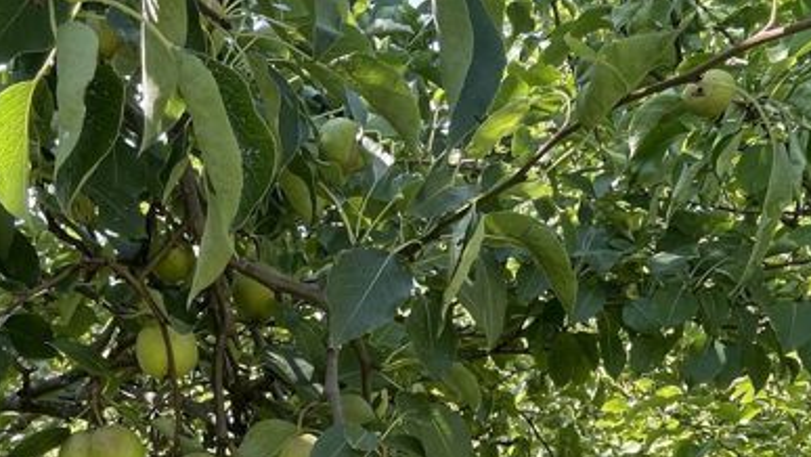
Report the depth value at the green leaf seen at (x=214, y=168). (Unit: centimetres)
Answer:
51.5 cm.
